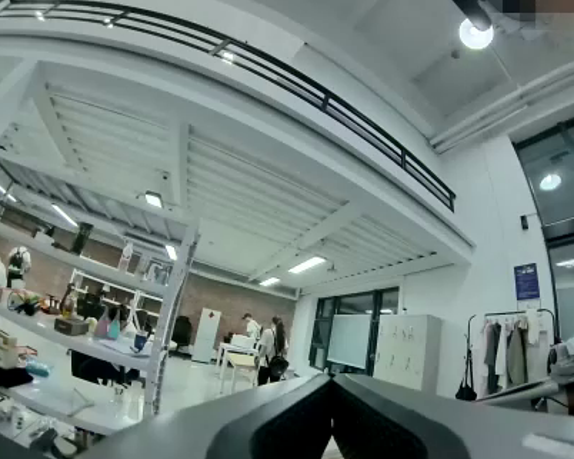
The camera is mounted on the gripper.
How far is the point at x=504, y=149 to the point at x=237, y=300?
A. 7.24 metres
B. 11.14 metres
A.
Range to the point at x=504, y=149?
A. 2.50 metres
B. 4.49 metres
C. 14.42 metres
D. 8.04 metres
A.
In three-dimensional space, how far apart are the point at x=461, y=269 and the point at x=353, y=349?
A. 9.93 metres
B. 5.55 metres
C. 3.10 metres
C.
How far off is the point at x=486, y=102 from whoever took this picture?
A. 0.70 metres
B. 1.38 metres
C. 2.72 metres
C.
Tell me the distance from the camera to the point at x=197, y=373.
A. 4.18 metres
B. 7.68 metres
A.
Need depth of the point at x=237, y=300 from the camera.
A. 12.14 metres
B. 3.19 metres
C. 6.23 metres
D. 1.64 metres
C.
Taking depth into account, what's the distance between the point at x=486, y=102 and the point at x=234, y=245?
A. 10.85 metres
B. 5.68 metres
B.
